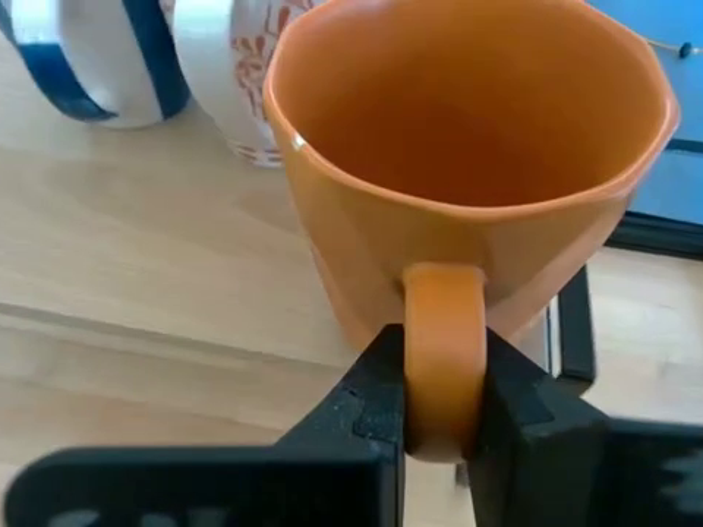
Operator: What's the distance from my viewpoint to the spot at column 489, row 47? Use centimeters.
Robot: 12.8 cm
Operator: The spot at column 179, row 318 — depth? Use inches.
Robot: 7.4 in
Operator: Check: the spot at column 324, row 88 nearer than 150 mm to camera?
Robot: yes
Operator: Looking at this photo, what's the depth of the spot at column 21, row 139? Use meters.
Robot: 0.250 m
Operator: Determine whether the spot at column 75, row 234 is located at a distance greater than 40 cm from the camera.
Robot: no
